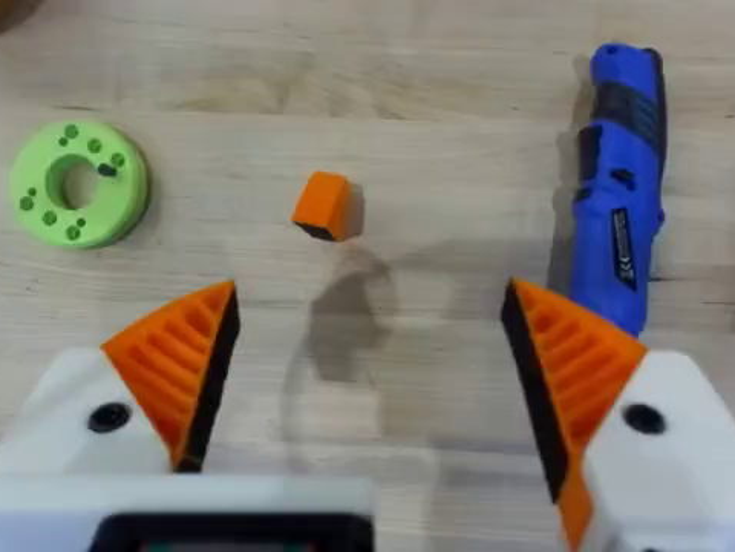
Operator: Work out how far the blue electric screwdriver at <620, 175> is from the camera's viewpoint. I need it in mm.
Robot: 351 mm
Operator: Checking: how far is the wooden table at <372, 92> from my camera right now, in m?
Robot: 0.393 m
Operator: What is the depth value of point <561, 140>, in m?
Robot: 0.388 m
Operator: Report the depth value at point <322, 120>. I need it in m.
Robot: 0.393 m
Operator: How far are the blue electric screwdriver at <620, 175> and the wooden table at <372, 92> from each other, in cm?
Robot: 17.4 cm
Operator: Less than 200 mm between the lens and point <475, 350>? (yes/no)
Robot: no
